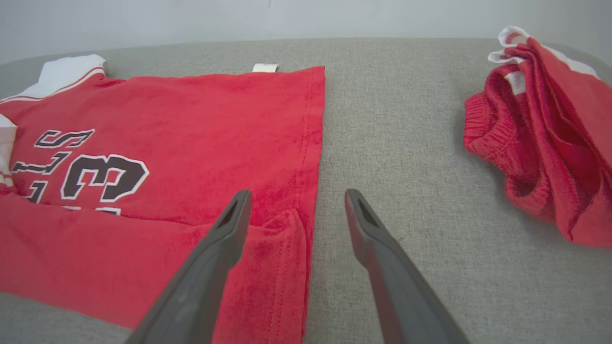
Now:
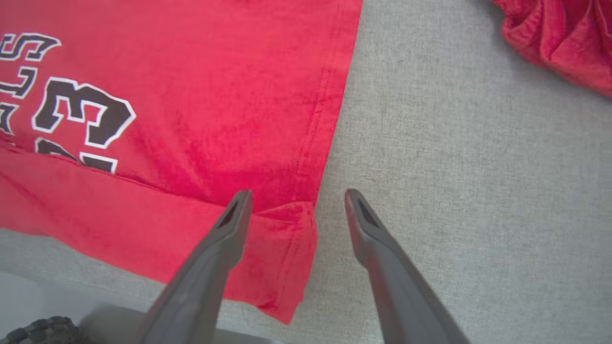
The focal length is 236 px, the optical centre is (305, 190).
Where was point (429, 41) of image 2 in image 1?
[428, 211]
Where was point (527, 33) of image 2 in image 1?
[537, 204]
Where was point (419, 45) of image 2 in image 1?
[417, 217]
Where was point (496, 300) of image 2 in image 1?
out of view
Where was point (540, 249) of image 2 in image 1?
out of view
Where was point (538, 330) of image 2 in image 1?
out of view
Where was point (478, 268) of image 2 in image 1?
out of view
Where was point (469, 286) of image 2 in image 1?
out of view
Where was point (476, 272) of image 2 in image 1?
out of view
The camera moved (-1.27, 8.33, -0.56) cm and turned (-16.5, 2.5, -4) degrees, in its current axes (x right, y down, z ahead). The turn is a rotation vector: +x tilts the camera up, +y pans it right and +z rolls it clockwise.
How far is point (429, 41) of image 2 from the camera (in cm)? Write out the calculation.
In image 1: (428, 211)
Lens distortion: small
Corrected for the turn = (428, 211) rotated by (16.5, -2.5, 4) degrees = (417, 151)
Parallax in y = 151 - 41 = 110 px
Pixels from centre = 151 - 190 = -39 px
Depth = (focal length · move down - pixels from centre · move ahead) / parallax = (236 · 8.33 - (-39) · (-0.56)) / 110 = (1965.88 - 21.84) / 110 = 1944.04 / 110 = 17.7 cm
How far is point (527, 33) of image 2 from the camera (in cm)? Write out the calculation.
In image 1: (537, 204)
Lens distortion: too large to triangulate
Depth by eye ≈ 15.0 cm
